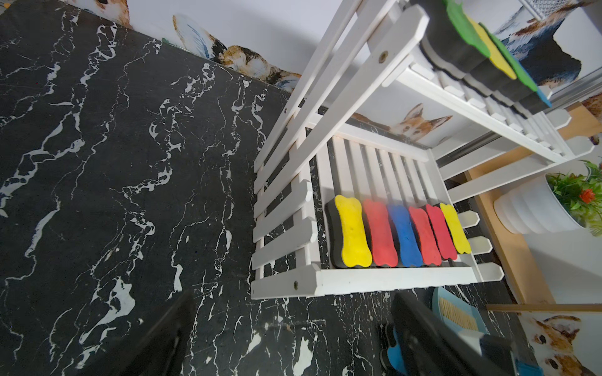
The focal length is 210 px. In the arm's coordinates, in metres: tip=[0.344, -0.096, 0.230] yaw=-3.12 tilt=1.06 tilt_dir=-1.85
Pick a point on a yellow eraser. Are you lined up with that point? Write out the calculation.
Yellow eraser: pixel (458, 237)
Where the gripper would land if lowered vertically: (215, 308)
Gap right in the image ≈ 0.287 m
Gap up in the image ≈ 0.080 m
Image right, in the arm's axes = (cos(yaw), sin(yaw)) = (cos(-3.12), sin(-3.12)) = (-1.000, -0.022)
Image up, in the arm's axes = (-sin(yaw), cos(yaw)) = (0.022, -1.000)
Move = gap right × image right + gap up × image up = 0.287 × (-1.000, -0.022) + 0.080 × (0.022, -1.000) = (-0.285, -0.086) m
New position = tip + move = (0.344, -0.096) + (-0.285, -0.086) = (0.059, -0.182) m
Length of the move = √((-0.285)² + (-0.086)²) = 0.298 m
Lined up (within 0.02 m)? 0.298 ≥ 0.02, so no
